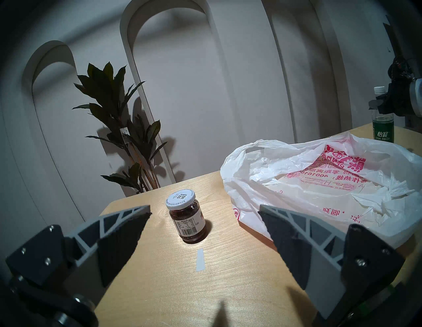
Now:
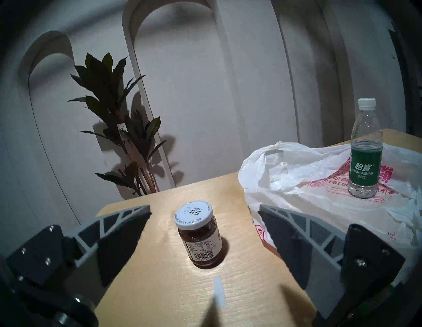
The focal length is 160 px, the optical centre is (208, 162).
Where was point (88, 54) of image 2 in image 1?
[89, 64]
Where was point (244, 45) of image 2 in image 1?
[238, 47]
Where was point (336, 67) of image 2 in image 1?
[330, 64]
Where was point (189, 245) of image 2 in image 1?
[177, 223]
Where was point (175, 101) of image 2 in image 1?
[174, 105]
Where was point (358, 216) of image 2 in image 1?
[325, 201]
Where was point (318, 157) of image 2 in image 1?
[295, 152]
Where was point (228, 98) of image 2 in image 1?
[225, 99]
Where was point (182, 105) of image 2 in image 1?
[181, 108]
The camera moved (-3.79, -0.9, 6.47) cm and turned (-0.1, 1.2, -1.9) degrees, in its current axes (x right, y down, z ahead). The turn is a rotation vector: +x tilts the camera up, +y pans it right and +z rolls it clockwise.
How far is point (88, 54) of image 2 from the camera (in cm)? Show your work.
In image 1: (89, 64)
Lens distortion: too large to triangulate
Estimated depth ≈ 81.0 cm
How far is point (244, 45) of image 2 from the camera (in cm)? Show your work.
In image 1: (238, 47)
Lens distortion: too large to triangulate
Estimated depth ≈ 122.9 cm
